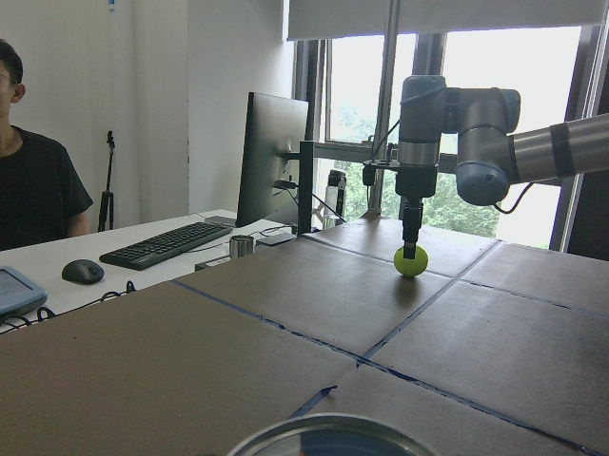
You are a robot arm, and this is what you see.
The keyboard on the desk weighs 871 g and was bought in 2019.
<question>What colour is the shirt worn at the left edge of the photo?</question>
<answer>Black</answer>
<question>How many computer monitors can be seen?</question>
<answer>There is one computer monitor.</answer>
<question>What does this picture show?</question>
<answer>A robot arm reaches down to a ball on a covered work surface near a window, beside a desk with computer equipment.</answer>
<question>The seated person near column 28, row 189 or point column 393, row 284: which one is farther away from the camera?</question>
<answer>seated person near column 28, row 189</answer>
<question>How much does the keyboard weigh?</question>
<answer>871 g</answer>
